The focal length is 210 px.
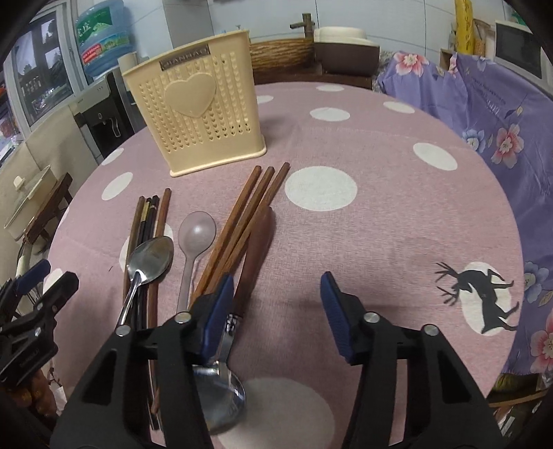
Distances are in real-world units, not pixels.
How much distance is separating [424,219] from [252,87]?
8.53 inches

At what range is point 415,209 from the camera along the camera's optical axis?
0.169 meters

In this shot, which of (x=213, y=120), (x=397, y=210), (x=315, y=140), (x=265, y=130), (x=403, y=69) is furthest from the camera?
(x=403, y=69)

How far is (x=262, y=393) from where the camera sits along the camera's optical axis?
0.096m

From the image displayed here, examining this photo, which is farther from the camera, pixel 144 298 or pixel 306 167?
pixel 306 167

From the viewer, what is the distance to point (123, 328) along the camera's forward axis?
6.0 cm

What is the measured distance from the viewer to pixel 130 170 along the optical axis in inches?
11.95

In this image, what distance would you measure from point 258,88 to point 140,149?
0.351 m

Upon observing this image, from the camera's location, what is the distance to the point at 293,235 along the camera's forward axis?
17.0 cm

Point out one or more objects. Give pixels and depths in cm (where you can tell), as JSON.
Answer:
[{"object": "metal spoon", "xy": [152, 256], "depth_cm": 16.3}, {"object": "purple floral cloth", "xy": [484, 114]}, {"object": "translucent plastic spoon", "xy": [195, 231], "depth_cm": 16.8}, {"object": "pink dotted tablecloth", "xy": [380, 214], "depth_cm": 17.2}, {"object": "cream perforated utensil holder", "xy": [200, 114], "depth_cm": 20.1}, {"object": "wooden-handled spoon", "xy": [259, 249], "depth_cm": 15.9}]

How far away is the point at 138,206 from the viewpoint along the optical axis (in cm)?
21.8

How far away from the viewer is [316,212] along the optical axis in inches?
7.18

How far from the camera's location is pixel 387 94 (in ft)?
1.802

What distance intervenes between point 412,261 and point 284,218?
0.371 ft

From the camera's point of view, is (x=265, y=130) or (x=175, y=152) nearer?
(x=175, y=152)

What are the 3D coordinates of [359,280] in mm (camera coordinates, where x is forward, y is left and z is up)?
(137, -57, -40)

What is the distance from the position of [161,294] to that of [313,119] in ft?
1.053

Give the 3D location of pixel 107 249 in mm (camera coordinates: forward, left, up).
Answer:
(187, 197, -30)
